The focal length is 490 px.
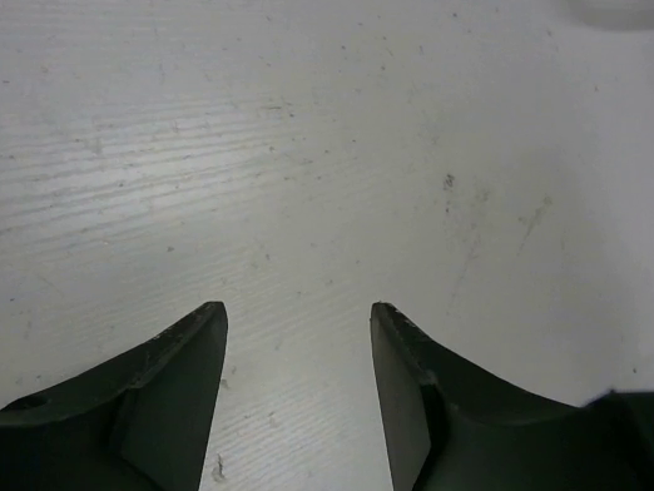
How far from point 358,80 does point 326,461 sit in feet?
0.63

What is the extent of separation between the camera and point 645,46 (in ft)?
1.51

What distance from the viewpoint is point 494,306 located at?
0.30 metres

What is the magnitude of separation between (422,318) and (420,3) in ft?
0.61

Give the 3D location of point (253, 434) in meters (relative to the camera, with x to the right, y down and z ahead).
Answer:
(-0.032, 0.082, 0.207)

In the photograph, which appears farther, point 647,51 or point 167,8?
point 647,51

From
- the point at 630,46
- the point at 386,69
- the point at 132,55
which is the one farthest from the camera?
the point at 630,46

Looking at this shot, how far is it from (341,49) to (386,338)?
183mm

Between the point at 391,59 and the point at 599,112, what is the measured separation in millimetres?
222

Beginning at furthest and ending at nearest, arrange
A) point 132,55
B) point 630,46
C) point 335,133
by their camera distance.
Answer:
1. point 630,46
2. point 335,133
3. point 132,55

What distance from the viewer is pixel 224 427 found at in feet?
0.66

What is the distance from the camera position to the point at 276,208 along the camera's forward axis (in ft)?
0.74

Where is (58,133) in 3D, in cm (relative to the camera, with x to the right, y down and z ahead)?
(-10.0, -4.2, 17.8)

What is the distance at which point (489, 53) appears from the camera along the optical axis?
0.33 meters

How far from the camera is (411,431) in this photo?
9.7 centimetres

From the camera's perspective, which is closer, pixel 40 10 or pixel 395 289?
pixel 40 10

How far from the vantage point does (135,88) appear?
19.6 cm

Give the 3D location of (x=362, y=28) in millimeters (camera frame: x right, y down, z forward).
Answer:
(19, -118, 268)

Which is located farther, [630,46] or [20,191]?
[630,46]

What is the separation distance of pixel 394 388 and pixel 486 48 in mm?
282

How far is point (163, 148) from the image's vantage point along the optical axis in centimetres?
19.9

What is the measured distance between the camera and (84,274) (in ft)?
0.58

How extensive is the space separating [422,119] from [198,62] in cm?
13.4
